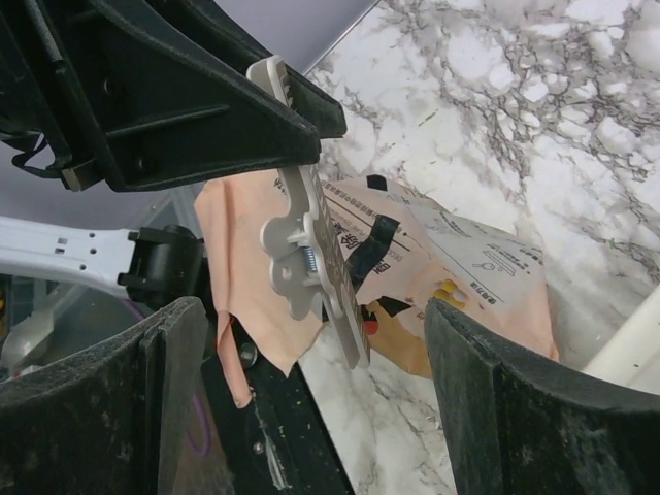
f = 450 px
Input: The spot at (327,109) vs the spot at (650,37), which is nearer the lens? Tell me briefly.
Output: The spot at (327,109), by the look of it.
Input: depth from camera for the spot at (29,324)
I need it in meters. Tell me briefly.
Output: It's roughly 0.799 meters from the lens.
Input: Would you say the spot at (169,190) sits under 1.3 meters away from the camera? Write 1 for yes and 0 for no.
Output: 1
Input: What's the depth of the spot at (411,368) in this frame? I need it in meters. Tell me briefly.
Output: I'd say 0.319 meters.
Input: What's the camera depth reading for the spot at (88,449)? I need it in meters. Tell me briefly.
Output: Its depth is about 0.079 meters.
